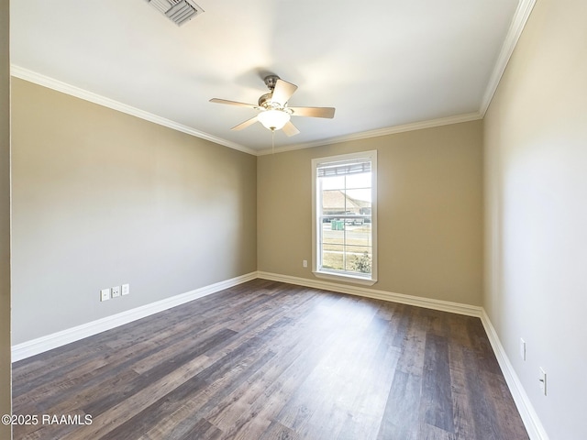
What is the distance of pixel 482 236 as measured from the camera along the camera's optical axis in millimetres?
2996

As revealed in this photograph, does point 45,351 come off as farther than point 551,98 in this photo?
Yes

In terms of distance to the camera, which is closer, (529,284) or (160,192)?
(529,284)

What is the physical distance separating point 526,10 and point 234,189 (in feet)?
12.8

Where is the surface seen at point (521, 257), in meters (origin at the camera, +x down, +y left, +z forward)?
(0.25, -1.56, 1.67)

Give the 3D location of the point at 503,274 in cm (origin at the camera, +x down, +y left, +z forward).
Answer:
(47, -182, 212)

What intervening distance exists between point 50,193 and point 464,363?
161 inches

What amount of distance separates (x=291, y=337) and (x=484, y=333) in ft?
6.77

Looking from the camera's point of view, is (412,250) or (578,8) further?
(412,250)

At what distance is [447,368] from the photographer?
6.66 feet

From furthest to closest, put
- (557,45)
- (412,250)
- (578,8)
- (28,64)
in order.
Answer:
(412,250) → (28,64) → (557,45) → (578,8)

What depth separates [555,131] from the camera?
1.21 m

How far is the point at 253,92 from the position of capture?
102 inches

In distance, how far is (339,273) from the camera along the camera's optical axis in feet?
13.5

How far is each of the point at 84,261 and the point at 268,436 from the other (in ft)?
8.20

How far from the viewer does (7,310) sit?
2.03 ft

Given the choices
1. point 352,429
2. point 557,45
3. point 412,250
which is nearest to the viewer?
point 557,45

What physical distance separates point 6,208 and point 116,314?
279cm

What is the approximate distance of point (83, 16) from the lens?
1.61 metres

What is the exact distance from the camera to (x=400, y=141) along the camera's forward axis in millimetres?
3541

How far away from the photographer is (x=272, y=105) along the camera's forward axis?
2262 millimetres

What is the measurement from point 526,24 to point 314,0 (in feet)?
4.46

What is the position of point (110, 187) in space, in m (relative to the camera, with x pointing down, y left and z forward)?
(-0.37, 2.07, 2.77)
